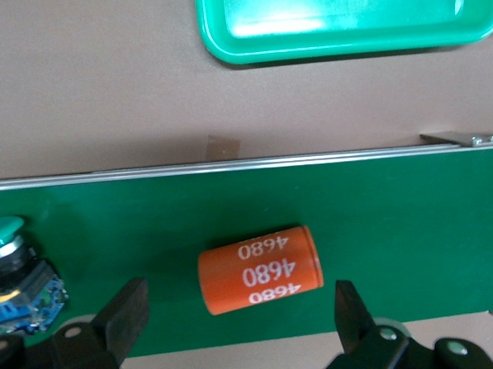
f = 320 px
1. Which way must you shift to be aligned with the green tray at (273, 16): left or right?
Right.
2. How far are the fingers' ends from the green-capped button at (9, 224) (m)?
0.171 m.
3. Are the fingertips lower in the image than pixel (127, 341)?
No.
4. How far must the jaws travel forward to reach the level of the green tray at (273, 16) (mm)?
128 mm.
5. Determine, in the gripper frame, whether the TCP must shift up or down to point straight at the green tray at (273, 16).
Up.
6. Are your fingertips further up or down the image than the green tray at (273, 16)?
Down.
